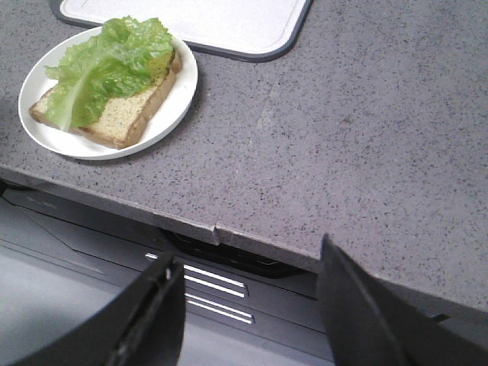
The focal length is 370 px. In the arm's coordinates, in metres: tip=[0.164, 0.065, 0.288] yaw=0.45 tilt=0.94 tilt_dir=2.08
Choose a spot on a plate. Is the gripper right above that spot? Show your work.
Plate: pixel (66, 144)
Going straight down, the gripper lands at: (272, 357)
Offset right in the image ≈ -0.189 m
Offset up in the image ≈ 0.191 m
Image right, in the arm's axes = (cos(yaw), sin(yaw)) = (cos(0.45), sin(0.45)) = (0.900, 0.435)
Image up, in the arm's axes = (-sin(yaw), cos(yaw)) = (-0.435, 0.900)
Move = offset right × image right + offset up × image up = -0.189 × (0.900, 0.435) + 0.191 × (-0.435, 0.900) = (-0.253, 0.090) m
New position = tip + move = (0.164, 0.065) + (-0.253, 0.090) = (-0.089, 0.155) m
Distance to move = √((-0.253)² + 0.090²) = 0.269 m
Lined up (within 0.02 m)? 0.269 ≥ 0.02, so no
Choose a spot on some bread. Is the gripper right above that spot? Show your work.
Bread: pixel (119, 129)
Going straight down, the gripper lands at: (272, 357)
Offset right in the image ≈ -0.132 m
Offset up in the image ≈ 0.194 m
Image right, in the arm's axes = (cos(yaw), sin(yaw)) = (cos(0.45), sin(0.45)) = (0.900, 0.435)
Image up, in the arm's axes = (-sin(yaw), cos(yaw)) = (-0.435, 0.900)
Move = offset right × image right + offset up × image up = -0.132 × (0.900, 0.435) + 0.194 × (-0.435, 0.900) = (-0.203, 0.117) m
New position = tip + move = (0.164, 0.065) + (-0.203, 0.117) = (-0.039, 0.182) m
Distance to move = √((-0.203)² + 0.117²) = 0.234 m
Lined up (within 0.02 m)? 0.234 ≥ 0.02, so no
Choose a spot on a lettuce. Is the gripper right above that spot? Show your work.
Lettuce: pixel (120, 60)
Going straight down, the gripper lands at: (272, 357)
Offset right in the image ≈ -0.130 m
Offset up in the image ≈ 0.257 m
Image right, in the arm's axes = (cos(yaw), sin(yaw)) = (cos(0.45), sin(0.45)) = (0.900, 0.435)
Image up, in the arm's axes = (-sin(yaw), cos(yaw)) = (-0.435, 0.900)
Move = offset right × image right + offset up × image up = -0.130 × (0.900, 0.435) + 0.257 × (-0.435, 0.900) = (-0.229, 0.175) m
New position = tip + move = (0.164, 0.065) + (-0.229, 0.175) = (-0.065, 0.240) m
Distance to move = √((-0.229)² + 0.175²) = 0.288 m
Lined up (within 0.02 m)? 0.288 ≥ 0.02, so no
